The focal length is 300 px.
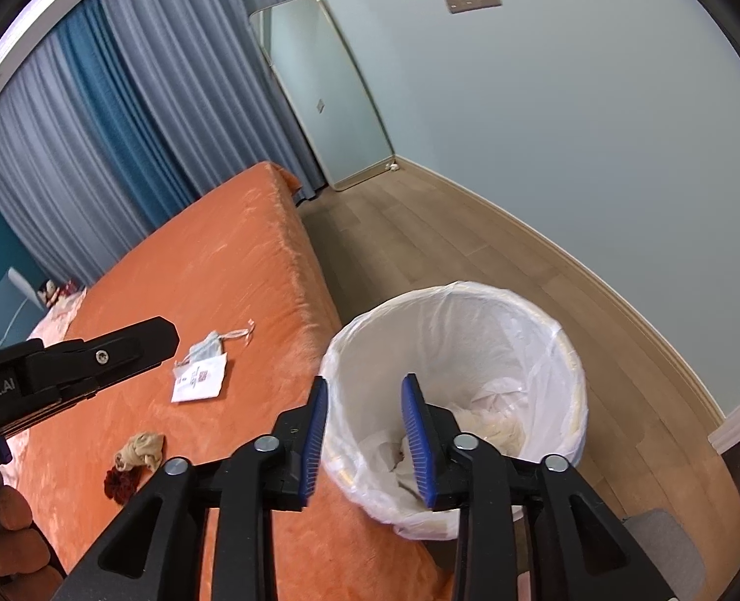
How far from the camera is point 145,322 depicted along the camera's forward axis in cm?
9.8

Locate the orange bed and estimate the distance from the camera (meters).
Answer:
[224,255], 0.672 meters

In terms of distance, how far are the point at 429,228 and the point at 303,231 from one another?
62.9 cm

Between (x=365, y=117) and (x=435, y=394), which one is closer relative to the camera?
(x=435, y=394)

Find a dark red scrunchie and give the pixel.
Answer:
[122, 484]

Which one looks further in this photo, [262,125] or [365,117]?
[365,117]

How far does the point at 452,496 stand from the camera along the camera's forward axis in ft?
0.217

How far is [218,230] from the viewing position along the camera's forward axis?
32.55 inches

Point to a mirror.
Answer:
(327, 93)

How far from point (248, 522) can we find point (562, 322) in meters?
0.966

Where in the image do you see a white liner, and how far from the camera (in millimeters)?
(465, 334), 368 millimeters

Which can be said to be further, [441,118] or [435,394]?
[441,118]

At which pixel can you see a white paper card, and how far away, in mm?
(200, 377), 382 mm

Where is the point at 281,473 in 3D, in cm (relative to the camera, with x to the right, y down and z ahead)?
(-2.4, 4.8, 7.2)

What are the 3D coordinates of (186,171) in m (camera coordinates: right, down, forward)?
(-1.157, -0.834, 1.565)

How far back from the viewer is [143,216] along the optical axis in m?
1.602

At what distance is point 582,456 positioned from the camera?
0.529m

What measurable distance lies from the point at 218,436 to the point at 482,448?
0.353 m

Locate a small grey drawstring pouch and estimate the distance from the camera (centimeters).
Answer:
(205, 345), 43.6 centimeters

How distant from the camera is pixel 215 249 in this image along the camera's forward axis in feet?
2.405

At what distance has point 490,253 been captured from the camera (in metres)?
1.093

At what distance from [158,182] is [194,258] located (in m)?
1.322

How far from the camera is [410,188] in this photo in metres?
1.653
